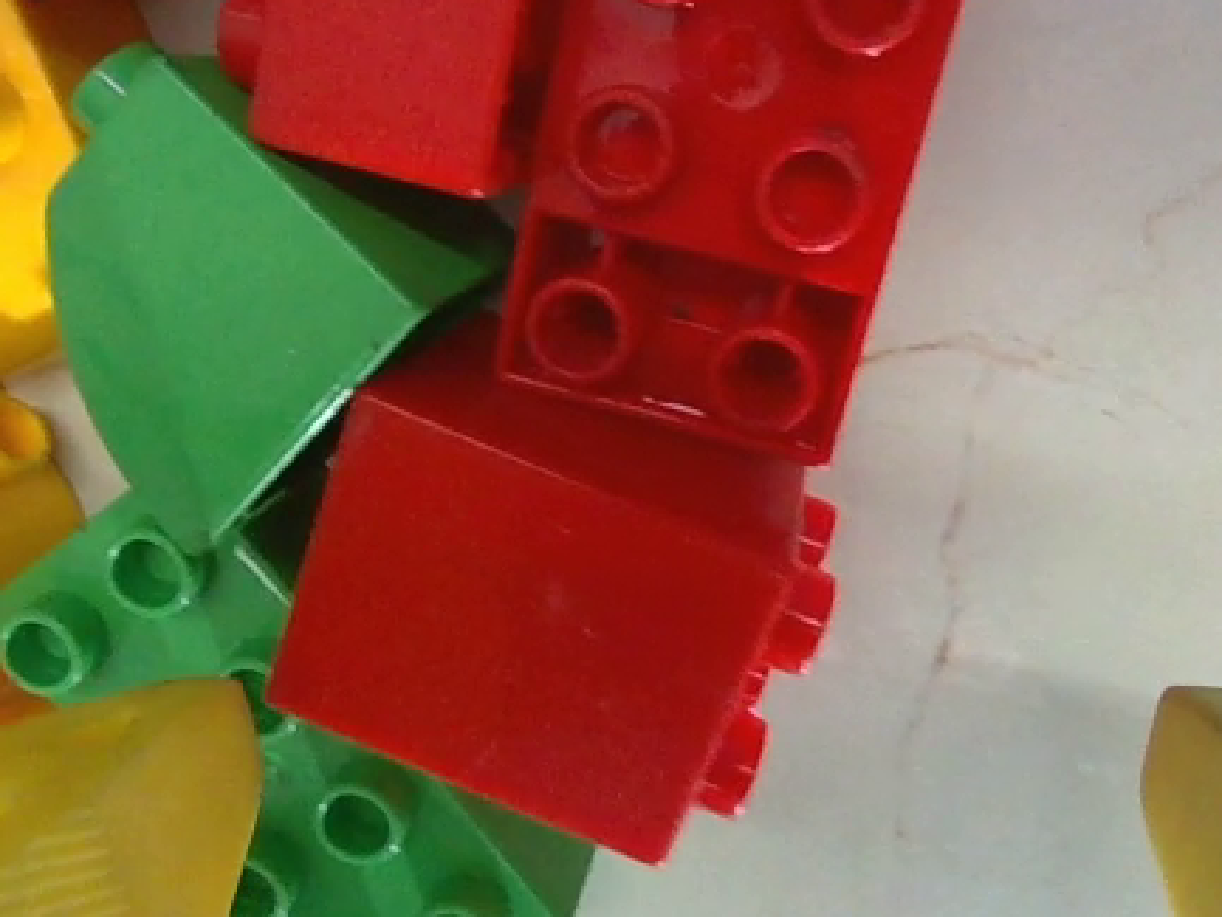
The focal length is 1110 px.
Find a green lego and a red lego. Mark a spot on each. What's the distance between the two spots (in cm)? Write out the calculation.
Green lego: pixel (232, 283), depth: about 8.8 cm
Red lego: pixel (591, 582), depth: about 9.0 cm
Offset across the image: about 3.7 cm
Depth offset = 9.0 - 8.8 = 0.2 cm
Straight-line distance = sqrt(offset across the image^2 + depth offset^2) = sqrt(3.7^2 + 0.2^2) = 3.7 cm
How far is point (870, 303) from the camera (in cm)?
9.3
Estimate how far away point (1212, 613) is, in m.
0.116
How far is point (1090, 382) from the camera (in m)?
0.112
